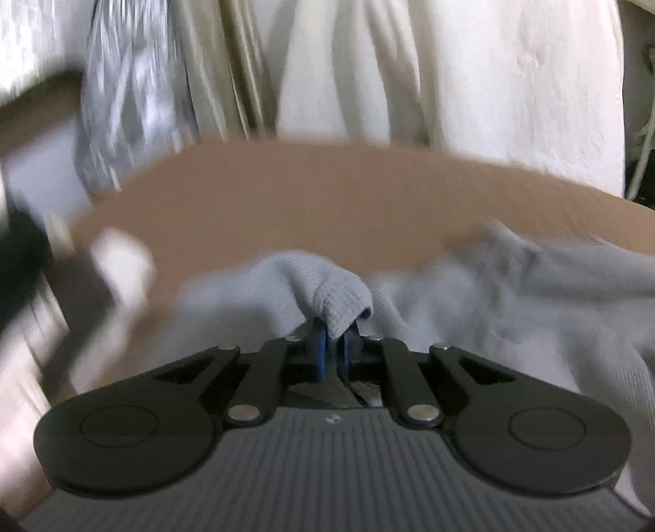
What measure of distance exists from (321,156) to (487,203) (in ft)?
0.764

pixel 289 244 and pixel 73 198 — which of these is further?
pixel 73 198

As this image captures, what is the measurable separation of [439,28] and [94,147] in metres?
0.883

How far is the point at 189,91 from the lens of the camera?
76.5cm

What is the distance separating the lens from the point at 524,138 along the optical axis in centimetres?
46.7

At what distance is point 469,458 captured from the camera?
0.043m

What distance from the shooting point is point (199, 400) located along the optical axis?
0.063 meters

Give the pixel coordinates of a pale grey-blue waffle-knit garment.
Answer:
(512, 295)

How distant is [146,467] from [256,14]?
1120 millimetres

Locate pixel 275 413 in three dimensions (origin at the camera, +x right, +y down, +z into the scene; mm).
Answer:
(-12, 35, 61)

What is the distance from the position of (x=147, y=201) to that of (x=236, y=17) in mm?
740

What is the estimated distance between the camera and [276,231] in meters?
0.293

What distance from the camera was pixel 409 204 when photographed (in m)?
0.307

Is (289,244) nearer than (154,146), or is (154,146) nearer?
(289,244)

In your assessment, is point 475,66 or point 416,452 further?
point 475,66

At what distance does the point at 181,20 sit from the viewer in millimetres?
604

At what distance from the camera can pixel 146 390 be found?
0.203 feet

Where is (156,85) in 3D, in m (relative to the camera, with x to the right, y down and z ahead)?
(-0.506, -0.502, 0.669)
